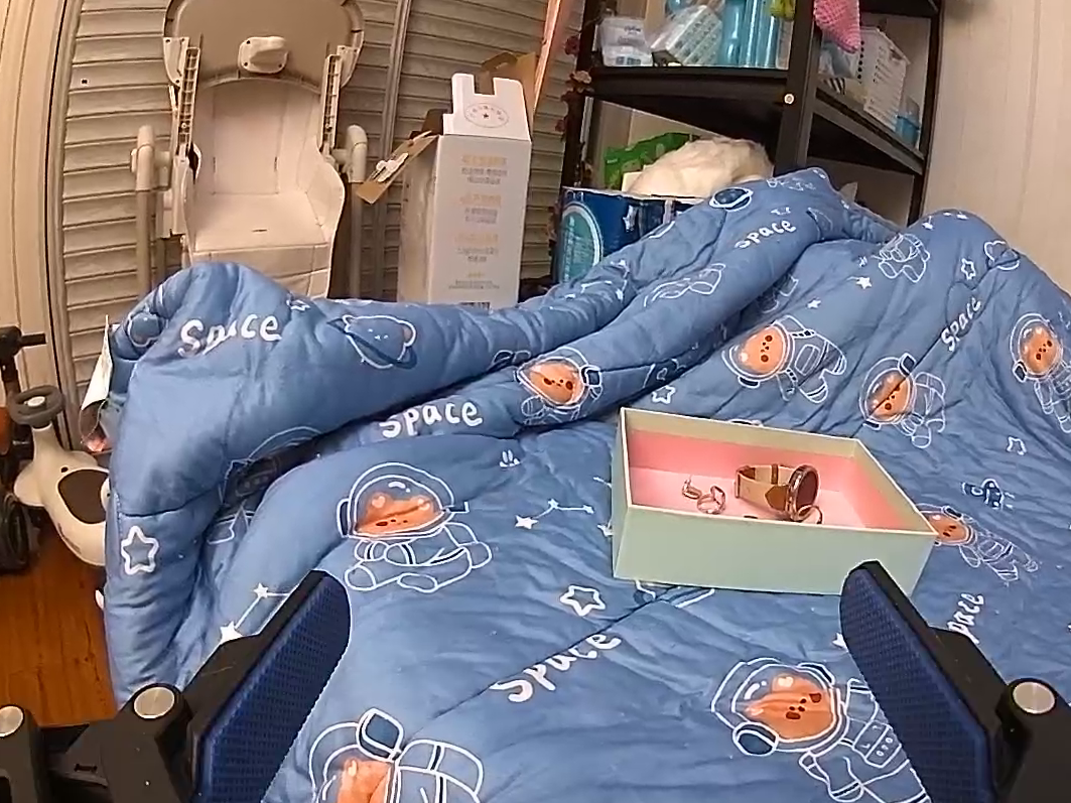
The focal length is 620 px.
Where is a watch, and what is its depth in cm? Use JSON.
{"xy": [774, 487], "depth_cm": 42.5}
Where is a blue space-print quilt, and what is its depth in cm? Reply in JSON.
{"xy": [661, 791], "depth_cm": 19.9}
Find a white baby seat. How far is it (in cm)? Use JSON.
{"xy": [258, 49], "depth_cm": 100.8}
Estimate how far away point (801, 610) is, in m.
0.331
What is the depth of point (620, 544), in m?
0.336
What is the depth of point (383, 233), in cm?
144.3
